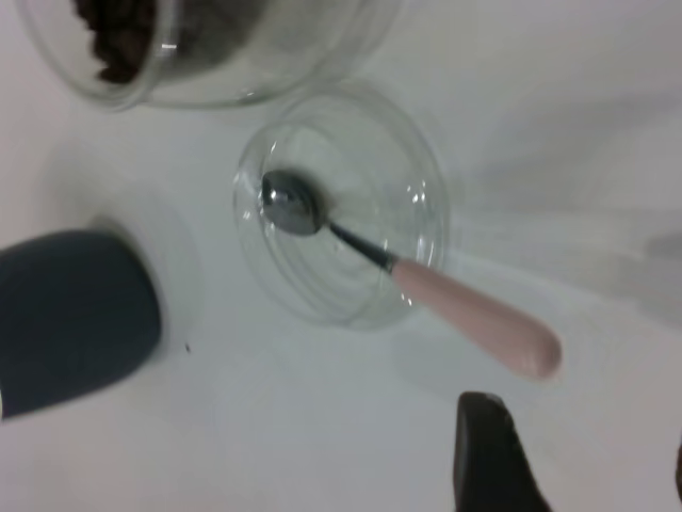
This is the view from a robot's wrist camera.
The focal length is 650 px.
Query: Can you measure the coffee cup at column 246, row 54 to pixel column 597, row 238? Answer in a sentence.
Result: Measured in 3D, the distance from the coffee cup at column 246, row 54 to pixel column 597, row 238 is 141 mm.
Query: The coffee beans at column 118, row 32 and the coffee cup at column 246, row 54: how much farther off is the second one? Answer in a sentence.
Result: Behind the coffee beans at column 118, row 32, at a greater camera distance, sits the coffee cup at column 246, row 54, by 65 mm.
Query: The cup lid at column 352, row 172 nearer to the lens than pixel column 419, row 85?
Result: No.
